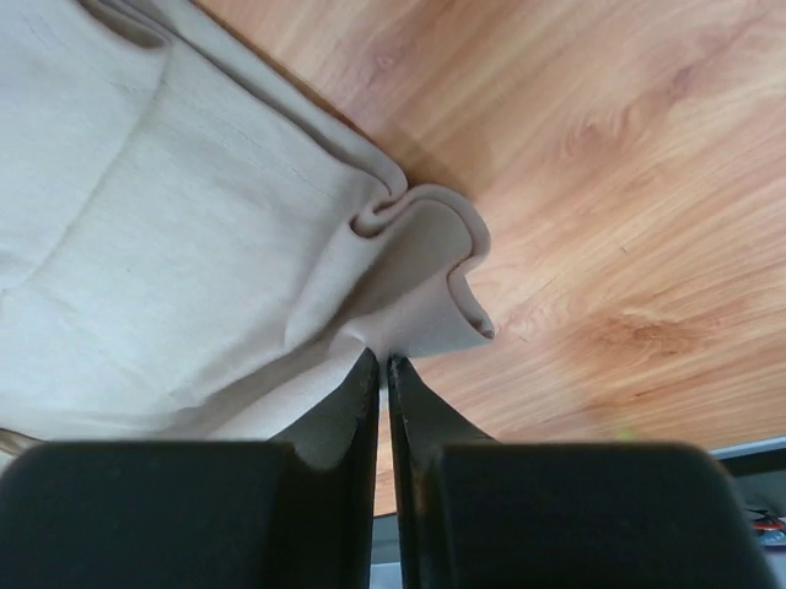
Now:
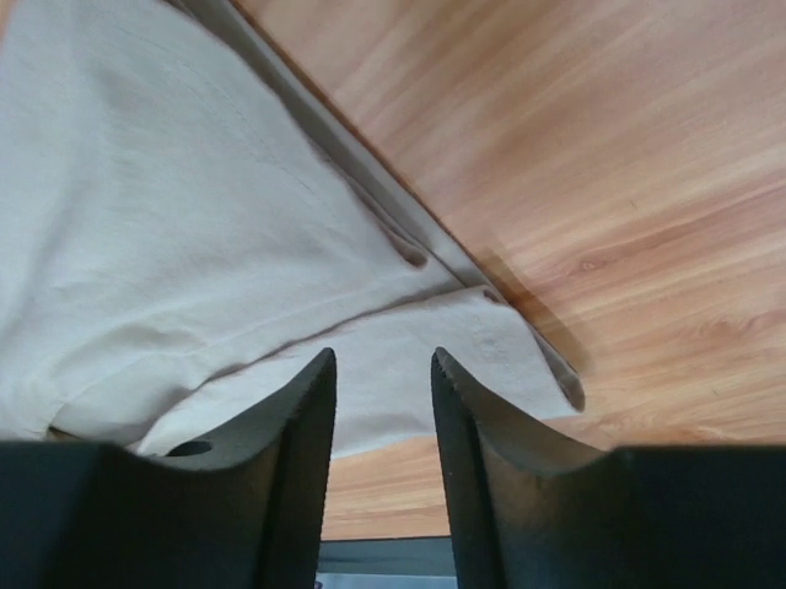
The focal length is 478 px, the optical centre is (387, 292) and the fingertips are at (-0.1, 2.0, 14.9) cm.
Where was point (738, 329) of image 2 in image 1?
[613, 135]
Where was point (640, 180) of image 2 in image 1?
out of view
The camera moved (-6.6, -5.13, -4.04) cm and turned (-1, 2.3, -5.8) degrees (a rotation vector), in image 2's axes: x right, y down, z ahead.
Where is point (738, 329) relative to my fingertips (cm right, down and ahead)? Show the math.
In image 1: (613, 135)
Lens distortion: small
With the camera's turn undone = (613, 135) rotated by (1, -2.3, 5.8) degrees = (606, 151)
Shift in y = 151 - 329 = -178 px
Pixels from centre = 151 - 292 = -141 px
Depth = (focal length * move down - pixels from centre * move ahead) / shift = (478 * (-5.13) - (-141) * (-4.04)) / (-178) = (-2452.14 - 569.64) / (-178) = -3021.78 / (-178) = 17.0 cm
Right of the camera ≈ 12.7 cm
Down from the camera ≈ 1.3 cm
Offset = (right, down, depth) - fingertips = (12.7, 1.3, 17.0) - (-0.1, 2.0, 14.9) = (12.8, -0.7, 2.1) cm
Between the fingers? no
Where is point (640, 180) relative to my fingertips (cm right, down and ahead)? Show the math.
In image 1: out of view, so can't triangulate
Depth ≈ 13.0 cm
Right of the camera = (x - centre x) * depth / focal length = (640 - 387) * 13.0 / 478 = 6.9 cm
Down from the camera = (y - centre y) * depth / focal length = (180 - 292) * 13.0 / 478 = -3.0 cm
Offset = (right, down, depth) - fingertips = (6.9, -3.0, 13.0) - (-0.1, 2.0, 14.9) = (7.0, -5.0, -1.9) cm
Between the fingers? no
